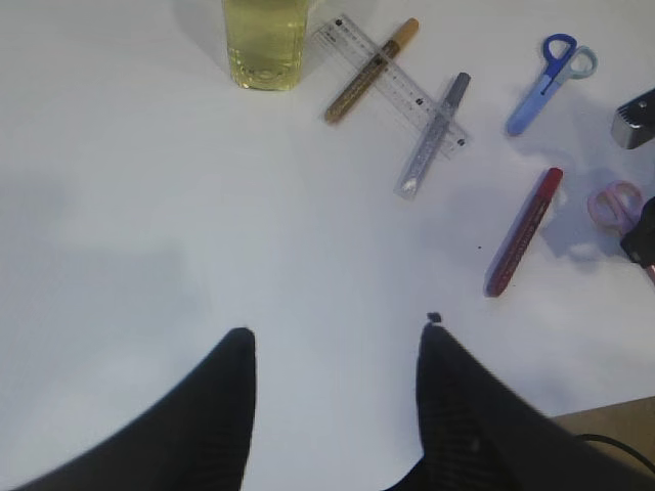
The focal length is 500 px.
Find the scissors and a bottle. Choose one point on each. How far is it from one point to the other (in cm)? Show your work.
Scissors: pixel (560, 71), depth: about 46.9 cm
Bottle: pixel (264, 30), depth: about 35.7 cm
Difference across the image: about 25.9 cm
Depth difference = 46.9 - 35.7 = 11.2 cm
Distance = sqrt(difference across the image^2 + depth difference^2) = sqrt(25.9^2 + 11.2^2) = 28.2 cm
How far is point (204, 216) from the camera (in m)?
0.396
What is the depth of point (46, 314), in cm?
36.3
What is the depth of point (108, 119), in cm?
40.7
